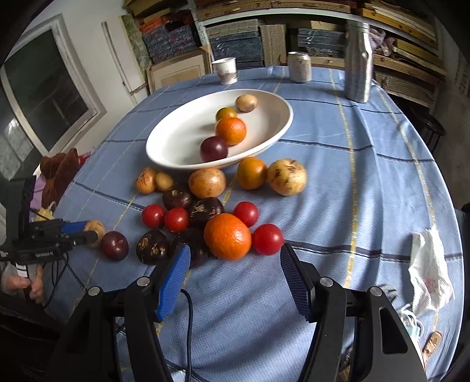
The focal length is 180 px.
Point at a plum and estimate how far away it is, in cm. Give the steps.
Position in the image: (214, 148)
Endpoints: (199, 151), (227, 146)
Apparent size = √((227 - 199)² + (151 - 146)²) = 28 px
True size ≈ 3.7 cm
Distance = focal length × true size / apparent size = 180 × 3.7 / 28 = 23.8 cm
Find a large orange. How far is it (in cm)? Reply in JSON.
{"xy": [227, 236], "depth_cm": 14.8}
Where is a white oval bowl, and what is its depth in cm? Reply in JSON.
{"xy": [188, 132], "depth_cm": 32.3}
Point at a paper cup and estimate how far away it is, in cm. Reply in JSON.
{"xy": [224, 70], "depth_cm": 44.4}
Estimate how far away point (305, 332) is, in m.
0.115
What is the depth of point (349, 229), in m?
0.159
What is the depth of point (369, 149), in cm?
20.8
